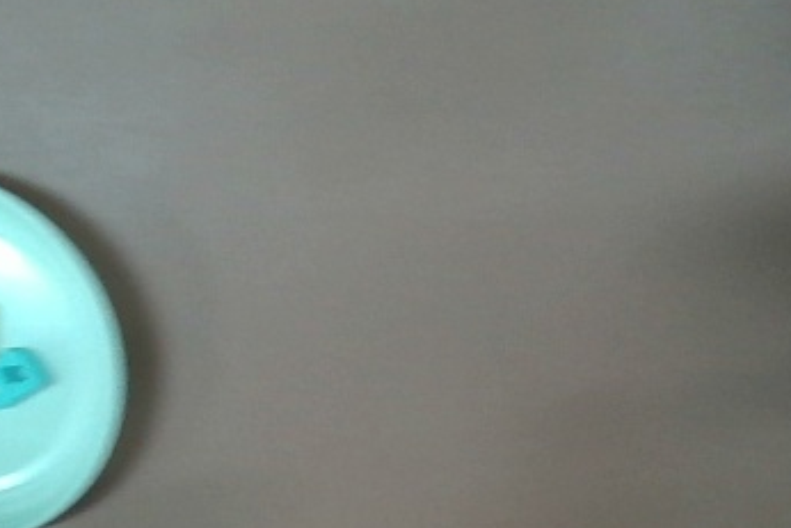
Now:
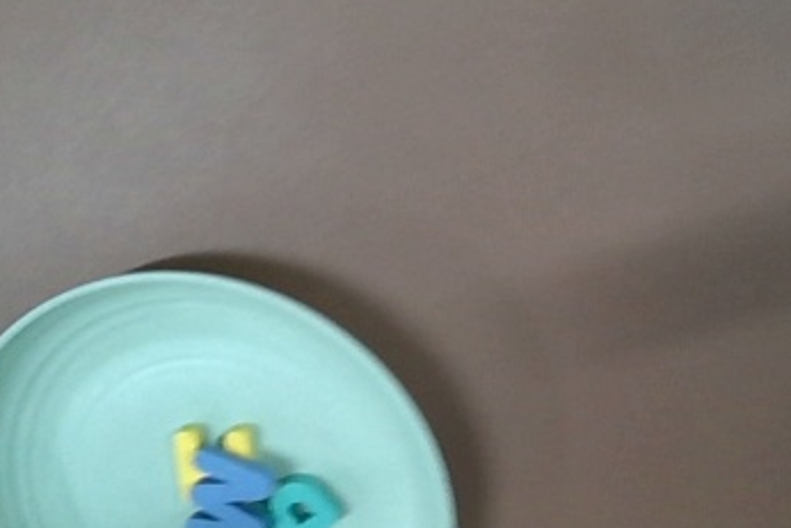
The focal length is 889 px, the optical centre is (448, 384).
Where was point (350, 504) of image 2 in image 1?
[54, 377]
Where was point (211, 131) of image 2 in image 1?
[15, 83]
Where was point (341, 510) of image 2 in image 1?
[46, 381]
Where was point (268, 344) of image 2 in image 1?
[17, 240]
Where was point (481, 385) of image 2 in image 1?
[166, 310]
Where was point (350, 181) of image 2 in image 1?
[105, 142]
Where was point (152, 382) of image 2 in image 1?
out of view
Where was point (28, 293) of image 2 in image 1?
out of view
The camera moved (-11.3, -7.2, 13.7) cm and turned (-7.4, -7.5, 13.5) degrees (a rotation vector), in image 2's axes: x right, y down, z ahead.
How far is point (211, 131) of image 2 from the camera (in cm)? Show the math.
Match in image 1: (15, 83)
Lens distortion: small
Without the rotation = (15, 83) rotated by (7.4, 7.5, -13.5) degrees = (65, 69)
Parallax in x = 65 - 211 = -146 px
Pixels from centre = 65 - 448 = -383 px
Depth = (focal length × move right - pixels from centre × move ahead) / parallax = (889 × (-11.3) - (-383) × 13.7) / (-146) = (-10045.7 - (-5247.1)) / (-146) = -4798.6 / (-146) = 32.9 cm
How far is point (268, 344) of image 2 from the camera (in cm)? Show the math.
Match in image 1: (17, 240)
Lens distortion: small
Without the rotation = (17, 240) rotated by (7.4, 7.5, -13.5) degrees = (111, 221)
Parallax in x = 111 - 268 = -157 px
Pixels from centre = 111 - 448 = -337 px
Depth = (focal length × move right - pixels from centre × move ahead) / parallax = (889 × (-11.3) - (-337) × 13.7) / (-157) = (-10045.7 - (-4616.9)) / (-157) = -5428.8 / (-157) = 34.6 cm
